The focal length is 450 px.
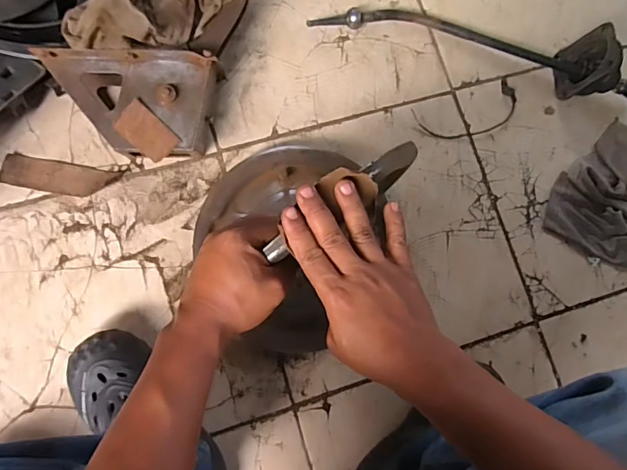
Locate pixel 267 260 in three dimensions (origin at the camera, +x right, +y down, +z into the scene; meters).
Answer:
(-0.037, 0.021, 0.376)

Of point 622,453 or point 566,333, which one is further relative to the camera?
point 566,333

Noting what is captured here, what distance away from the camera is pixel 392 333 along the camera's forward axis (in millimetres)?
327

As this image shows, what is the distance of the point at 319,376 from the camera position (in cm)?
66.1

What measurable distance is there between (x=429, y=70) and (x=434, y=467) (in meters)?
0.601

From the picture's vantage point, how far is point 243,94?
731 mm

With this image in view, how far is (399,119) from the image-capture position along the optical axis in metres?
0.735

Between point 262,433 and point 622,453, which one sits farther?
point 262,433

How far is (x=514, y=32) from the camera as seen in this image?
755mm

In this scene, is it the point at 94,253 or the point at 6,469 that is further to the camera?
the point at 94,253

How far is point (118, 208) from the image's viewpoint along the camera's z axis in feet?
2.273

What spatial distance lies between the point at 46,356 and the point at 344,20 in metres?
0.681

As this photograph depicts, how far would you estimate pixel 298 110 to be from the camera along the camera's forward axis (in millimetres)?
730

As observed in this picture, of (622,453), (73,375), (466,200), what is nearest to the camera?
(622,453)

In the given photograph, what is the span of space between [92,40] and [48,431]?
1.731 ft

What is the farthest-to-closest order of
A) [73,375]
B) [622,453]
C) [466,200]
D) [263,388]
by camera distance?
1. [466,200]
2. [263,388]
3. [73,375]
4. [622,453]

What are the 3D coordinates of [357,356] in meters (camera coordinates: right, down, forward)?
(0.034, 0.091, 0.332)

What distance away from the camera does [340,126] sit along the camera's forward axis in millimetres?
729

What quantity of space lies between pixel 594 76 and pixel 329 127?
0.418 m

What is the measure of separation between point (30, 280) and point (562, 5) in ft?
3.168

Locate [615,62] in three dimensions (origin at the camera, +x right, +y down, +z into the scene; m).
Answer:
(0.454, -0.259, 0.656)

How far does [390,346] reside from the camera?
32.5 cm

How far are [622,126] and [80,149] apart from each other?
2.915 feet
